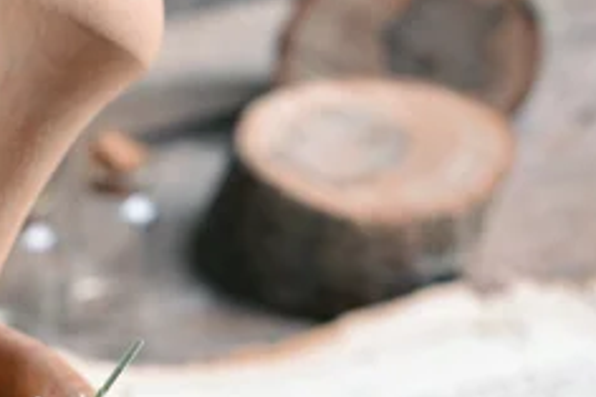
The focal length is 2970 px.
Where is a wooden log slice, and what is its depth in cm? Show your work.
Pixel: (352, 193)
Endpoints: (195, 256), (511, 132)
Size in the image = √((511 - 195)² + (256 - 132)²) = 339 px
True size ≈ 8.6 cm
Depth = focal length · true size / size in the image = 2970 · 8.6 / 339 = 75.3 cm
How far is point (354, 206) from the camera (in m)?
0.734
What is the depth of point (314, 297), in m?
0.743
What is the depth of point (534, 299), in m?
0.715
